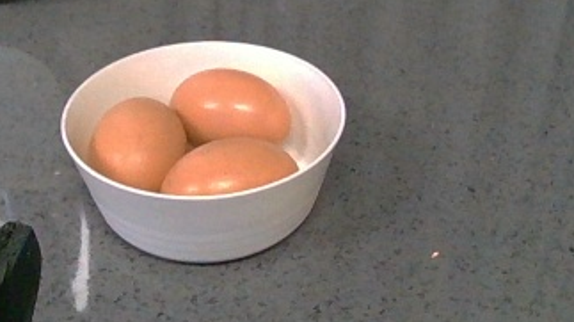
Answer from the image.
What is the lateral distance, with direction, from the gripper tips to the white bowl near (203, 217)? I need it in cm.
Measured left/right from the fingertips, the white bowl near (203, 217) sits 2.7cm left.
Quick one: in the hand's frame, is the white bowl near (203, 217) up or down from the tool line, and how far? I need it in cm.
The TCP, moving up or down in gripper coordinates to center on the white bowl near (203, 217), needs to go 10.2cm down.
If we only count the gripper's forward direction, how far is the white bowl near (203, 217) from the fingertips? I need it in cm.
Depth-wise, along the approach, the white bowl near (203, 217) lies in front of the fingers by 12.4cm.
